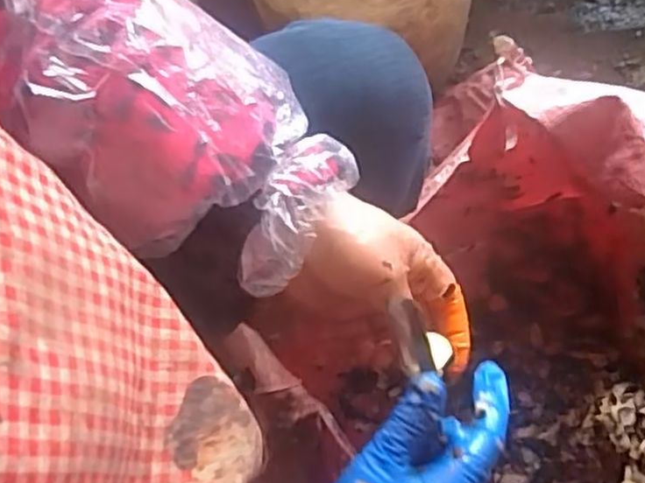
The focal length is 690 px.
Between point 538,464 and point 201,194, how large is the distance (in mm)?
491

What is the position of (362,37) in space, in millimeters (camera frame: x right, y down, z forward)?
(29, -137, 465)

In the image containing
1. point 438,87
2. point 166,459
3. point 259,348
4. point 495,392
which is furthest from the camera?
point 438,87

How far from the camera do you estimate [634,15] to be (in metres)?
0.95

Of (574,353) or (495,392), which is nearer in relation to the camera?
(495,392)

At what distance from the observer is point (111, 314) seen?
0.28 metres

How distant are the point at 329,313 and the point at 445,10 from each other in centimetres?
46.0

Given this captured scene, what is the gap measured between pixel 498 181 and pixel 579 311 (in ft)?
0.61

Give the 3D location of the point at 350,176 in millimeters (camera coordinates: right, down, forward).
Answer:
(19, -38, 407)

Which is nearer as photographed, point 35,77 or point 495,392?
point 35,77

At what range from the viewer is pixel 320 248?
0.37 meters

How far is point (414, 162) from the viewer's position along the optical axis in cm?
48.6

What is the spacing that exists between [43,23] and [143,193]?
8.4 centimetres

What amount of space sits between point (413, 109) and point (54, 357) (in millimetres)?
304

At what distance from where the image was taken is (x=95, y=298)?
27.3 centimetres

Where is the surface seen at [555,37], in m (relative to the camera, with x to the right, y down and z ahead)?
(0.334, -0.292, 0.942)

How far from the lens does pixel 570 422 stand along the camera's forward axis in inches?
25.27

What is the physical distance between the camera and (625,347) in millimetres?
628

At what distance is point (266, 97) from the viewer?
14.15 inches

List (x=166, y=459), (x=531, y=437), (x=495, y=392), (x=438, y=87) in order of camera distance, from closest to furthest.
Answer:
(x=166, y=459), (x=495, y=392), (x=531, y=437), (x=438, y=87)

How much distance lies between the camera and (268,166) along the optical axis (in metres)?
0.35

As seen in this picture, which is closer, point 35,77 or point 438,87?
point 35,77

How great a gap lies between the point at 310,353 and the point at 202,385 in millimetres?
415
